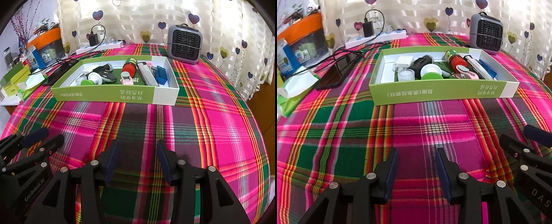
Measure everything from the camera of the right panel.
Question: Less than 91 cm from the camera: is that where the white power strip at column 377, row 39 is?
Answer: Yes

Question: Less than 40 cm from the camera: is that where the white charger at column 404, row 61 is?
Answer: Yes

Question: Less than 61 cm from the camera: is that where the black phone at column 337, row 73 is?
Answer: Yes

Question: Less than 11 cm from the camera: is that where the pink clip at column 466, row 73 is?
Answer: No

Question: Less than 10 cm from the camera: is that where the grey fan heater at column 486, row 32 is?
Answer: No

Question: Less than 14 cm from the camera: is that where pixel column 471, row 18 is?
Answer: No

